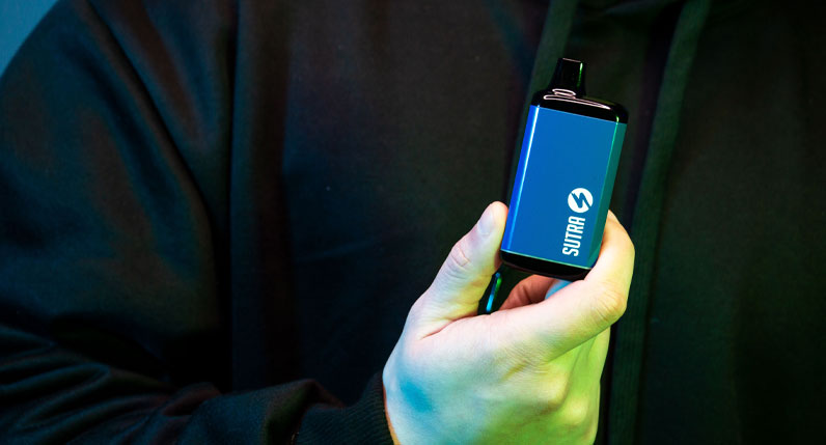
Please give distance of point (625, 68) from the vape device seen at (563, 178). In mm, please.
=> 158 mm
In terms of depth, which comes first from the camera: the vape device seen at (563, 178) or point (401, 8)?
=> the vape device seen at (563, 178)
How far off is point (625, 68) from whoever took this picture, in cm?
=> 48.6 cm
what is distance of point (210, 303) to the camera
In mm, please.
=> 482 mm
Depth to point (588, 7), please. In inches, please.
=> 18.7 in
